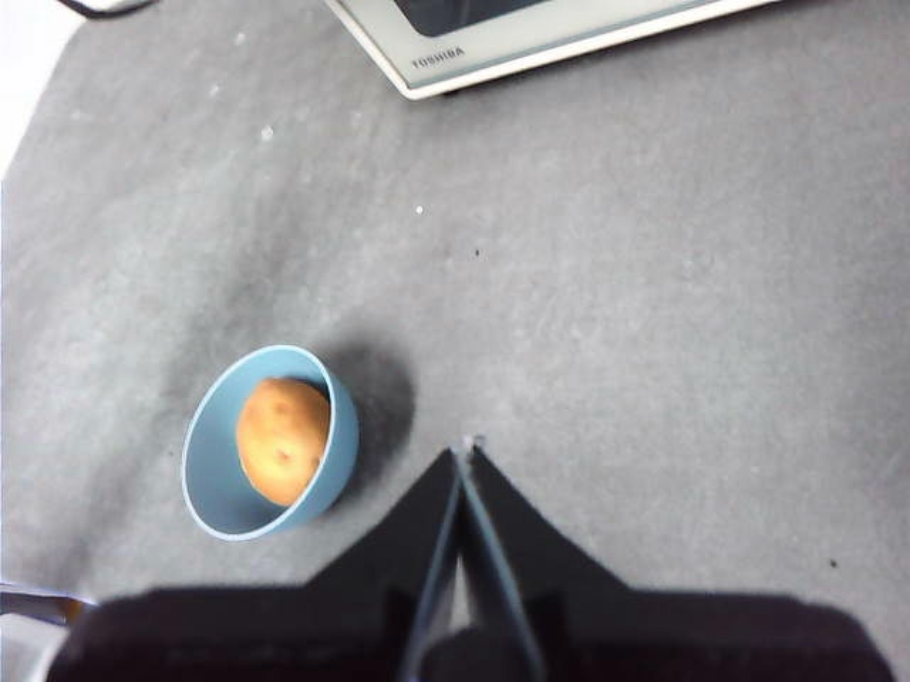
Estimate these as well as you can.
Of the orange-brown potato and the blue bowl at pixel column 229, row 507, the narrower object in reality is the orange-brown potato.
Seen from the camera, the offset of the orange-brown potato at pixel column 282, row 425 from the blue bowl at pixel column 229, row 507 is 3.8 centimeters right, 5.4 centimeters up and 2.0 centimeters back.
